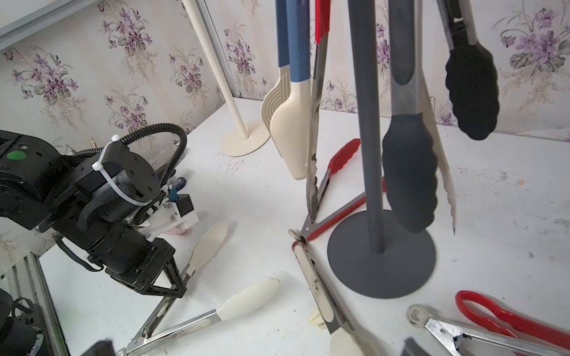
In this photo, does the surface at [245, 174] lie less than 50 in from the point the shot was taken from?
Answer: yep
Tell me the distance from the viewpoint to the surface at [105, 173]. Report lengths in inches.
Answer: 10.8
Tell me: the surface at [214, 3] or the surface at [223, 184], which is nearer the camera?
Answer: surface at [223, 184]
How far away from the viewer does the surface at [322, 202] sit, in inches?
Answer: 20.2
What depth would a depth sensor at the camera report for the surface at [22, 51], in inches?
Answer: 22.5
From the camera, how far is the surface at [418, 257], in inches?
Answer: 15.5
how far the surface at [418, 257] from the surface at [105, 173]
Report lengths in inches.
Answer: 15.6
